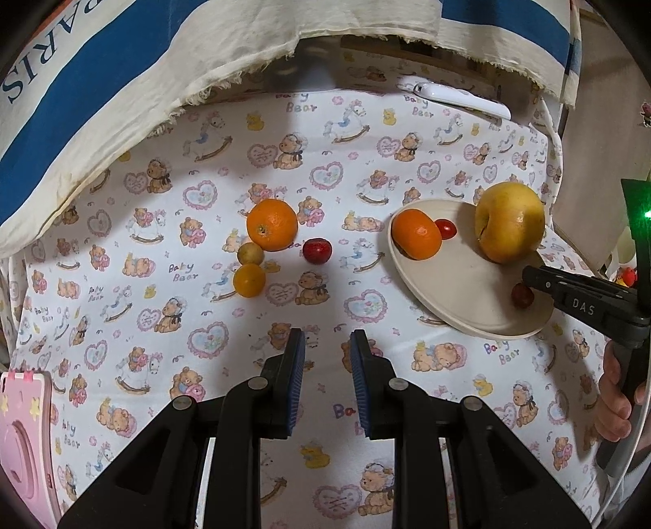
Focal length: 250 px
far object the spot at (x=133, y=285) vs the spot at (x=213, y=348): the spot at (x=133, y=285)
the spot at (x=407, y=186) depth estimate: 28.3 cm
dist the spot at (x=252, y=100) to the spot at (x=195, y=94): 10.4 cm
